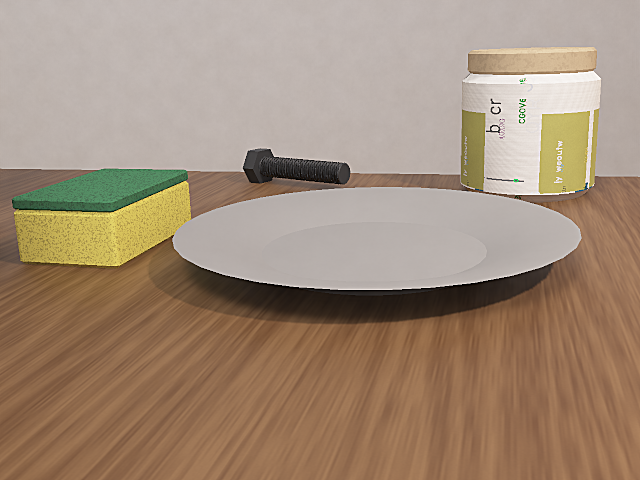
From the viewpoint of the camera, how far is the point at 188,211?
432 millimetres

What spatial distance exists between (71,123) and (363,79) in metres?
1.200

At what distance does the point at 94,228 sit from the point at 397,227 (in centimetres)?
16.0

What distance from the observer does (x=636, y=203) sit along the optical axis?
46.1cm

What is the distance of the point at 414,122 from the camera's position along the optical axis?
3.085m

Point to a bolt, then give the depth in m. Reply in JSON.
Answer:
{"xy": [290, 168], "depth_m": 0.544}

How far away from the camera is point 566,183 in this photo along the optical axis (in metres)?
0.466

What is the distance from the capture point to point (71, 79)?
2930 mm

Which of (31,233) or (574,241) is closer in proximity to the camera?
(574,241)

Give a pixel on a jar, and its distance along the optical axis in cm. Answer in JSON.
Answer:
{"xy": [530, 122], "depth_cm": 45.5}

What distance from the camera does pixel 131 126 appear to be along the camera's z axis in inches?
117.94

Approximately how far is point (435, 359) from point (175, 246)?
14.3cm

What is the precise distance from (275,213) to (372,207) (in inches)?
2.28

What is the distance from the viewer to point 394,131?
10.131ft

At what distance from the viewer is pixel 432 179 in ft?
1.840

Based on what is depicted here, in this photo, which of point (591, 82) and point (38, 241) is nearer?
point (38, 241)

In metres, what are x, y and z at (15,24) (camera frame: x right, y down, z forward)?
(-1.185, -0.839, 2.860)

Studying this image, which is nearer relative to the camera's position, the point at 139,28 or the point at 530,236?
the point at 530,236

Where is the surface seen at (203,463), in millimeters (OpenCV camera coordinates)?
(-30, 58, 191)
